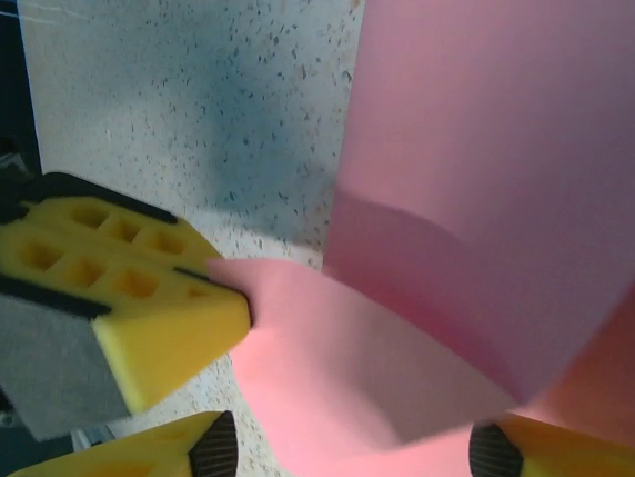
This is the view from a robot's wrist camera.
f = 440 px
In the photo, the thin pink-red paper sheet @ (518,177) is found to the right of the gripper.
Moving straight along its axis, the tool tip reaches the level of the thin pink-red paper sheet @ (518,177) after 1 inch.
